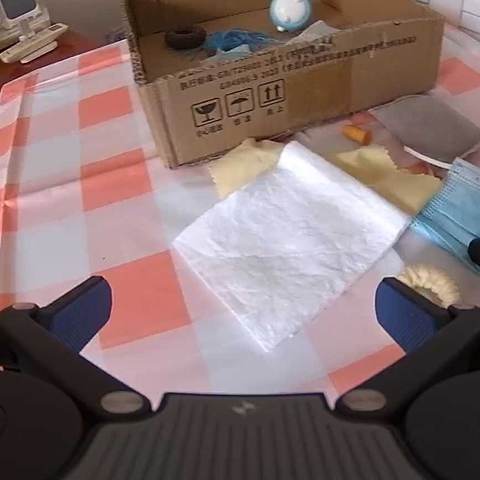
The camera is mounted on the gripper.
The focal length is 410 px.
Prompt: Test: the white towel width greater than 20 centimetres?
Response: No.

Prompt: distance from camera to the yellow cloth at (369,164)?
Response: 27.2 centimetres.

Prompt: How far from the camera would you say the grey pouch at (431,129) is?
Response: 29.3 centimetres.

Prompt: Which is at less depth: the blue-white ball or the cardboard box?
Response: The cardboard box.

